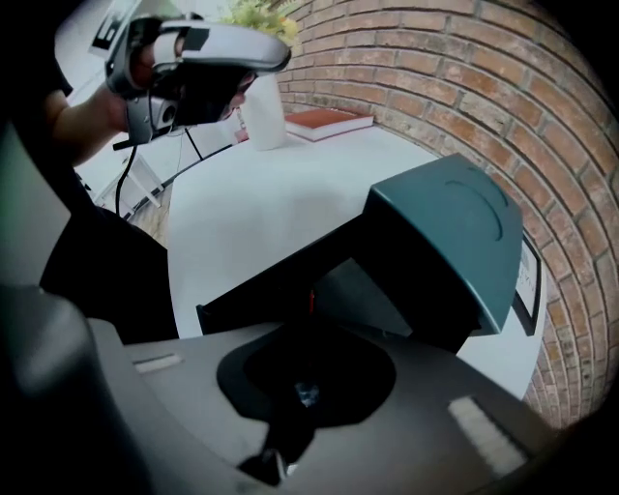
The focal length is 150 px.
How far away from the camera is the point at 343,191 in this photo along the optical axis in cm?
21.0

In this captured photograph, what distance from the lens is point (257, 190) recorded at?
0.224 m

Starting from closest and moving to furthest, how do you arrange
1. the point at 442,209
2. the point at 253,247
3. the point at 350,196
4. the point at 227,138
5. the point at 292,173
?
the point at 442,209 < the point at 253,247 < the point at 350,196 < the point at 292,173 < the point at 227,138

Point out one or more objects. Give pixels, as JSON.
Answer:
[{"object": "dark tray", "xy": [281, 281]}]

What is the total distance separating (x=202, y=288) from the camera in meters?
0.145

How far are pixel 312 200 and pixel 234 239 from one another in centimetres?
11.9

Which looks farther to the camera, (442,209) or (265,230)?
(265,230)

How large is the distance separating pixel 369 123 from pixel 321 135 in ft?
0.654

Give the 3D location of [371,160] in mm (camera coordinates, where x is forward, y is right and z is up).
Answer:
(258, 118, 171)

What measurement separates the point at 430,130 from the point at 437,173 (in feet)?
0.965

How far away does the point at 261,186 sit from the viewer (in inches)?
9.03

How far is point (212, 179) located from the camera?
0.261 m

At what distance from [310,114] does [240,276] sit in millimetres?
475

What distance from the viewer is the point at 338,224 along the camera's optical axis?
179 millimetres

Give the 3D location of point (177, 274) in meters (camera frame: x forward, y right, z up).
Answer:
(0.156, -0.185, -0.039)

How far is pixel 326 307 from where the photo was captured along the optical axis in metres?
0.137

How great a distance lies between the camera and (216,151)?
1.930 metres

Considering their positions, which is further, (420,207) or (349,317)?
(349,317)
